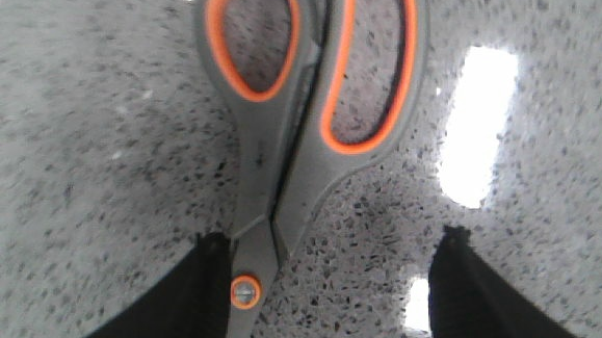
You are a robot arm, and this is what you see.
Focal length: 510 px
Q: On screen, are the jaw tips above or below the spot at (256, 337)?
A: The jaw tips appear above the spot at (256, 337) in the photo.
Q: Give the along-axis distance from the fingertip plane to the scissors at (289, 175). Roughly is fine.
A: About 6 cm, forward only.
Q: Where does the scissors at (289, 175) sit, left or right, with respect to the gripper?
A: Hmm, left.
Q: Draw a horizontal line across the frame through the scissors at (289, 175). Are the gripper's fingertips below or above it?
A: In the frame, the gripper's fingertips are below the scissors at (289, 175).
